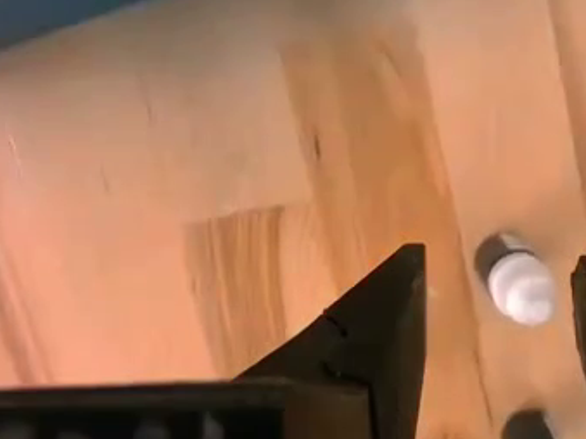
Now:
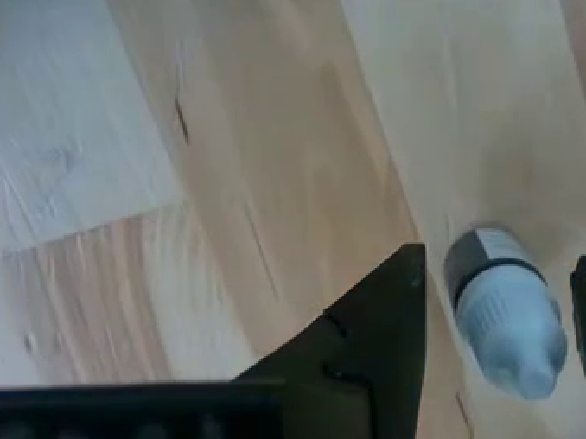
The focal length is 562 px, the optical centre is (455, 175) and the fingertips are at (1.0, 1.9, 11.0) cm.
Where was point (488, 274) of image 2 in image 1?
[513, 254]
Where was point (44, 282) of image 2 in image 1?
[211, 244]
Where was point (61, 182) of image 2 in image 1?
[234, 179]
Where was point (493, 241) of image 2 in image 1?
[511, 239]
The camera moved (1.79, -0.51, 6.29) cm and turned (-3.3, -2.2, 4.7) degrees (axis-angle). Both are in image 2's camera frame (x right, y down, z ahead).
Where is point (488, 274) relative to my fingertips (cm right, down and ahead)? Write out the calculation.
In image 1: (513, 254)
Lens distortion: small
Corrected for the turn = (513, 254) rotated by (3.3, 2.2, -4.7) degrees = (539, 216)
Disparity in y = 216 − 274 = -58 px
Pixels from centre = 216 − 175 = 41 px
Depth = (focal length × move down − pixels from centre × move ahead) / disparity = (562 × (-0.51) − 41 × 6.29) / (-58) = (-286.62 − 257.89) / (-58) = -544.51 / (-58) = 9.4 cm
Right of the camera = (x − centre x) × depth / focal length = (488 − 455) × 9.4 / 562 = 0.6 cm
Down from the camera = (y − centre y) × depth / focal length = (274 − 175) × 9.4 / 562 = 1.7 cm
From the fingertips = (right, down, depth) − fingertips = (0.6, 1.7, 9.4) − (1.0, 1.9, 11.0) = (-0.4, -0.2, -1.6) cm
Would closing now pinch that exact spot? yes
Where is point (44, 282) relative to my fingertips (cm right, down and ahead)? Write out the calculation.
In image 1: (211, 244)
Lens distortion: small
Corrected for the turn = (211, 244) rotated by (3.3, 2.2, -4.7) degrees = (243, 229)
Disparity in x = 243 − 44 = 199 px
Pixels from centre = 243 − 455 = -212 px
Depth = (focal length × move right − pixels from centre × move ahead) / disparity = (562 × 1.79 − (-212) × 6.29) / 199 = (1005.98 − (-1333.48)) / 199 = 2339.46 / 199 = 11.8 cm
Right of the camera ≈ -8.8 cm
Down from the camera ≈ 2.3 cm
From the fingertips = (right, down, depth) − fingertips = (-8.8, 2.3, 11.8) − (1.0, 1.9, 11.0) = (-9.8, 0.4, 0.8) cm
Would closing now pinch that exact spot? no
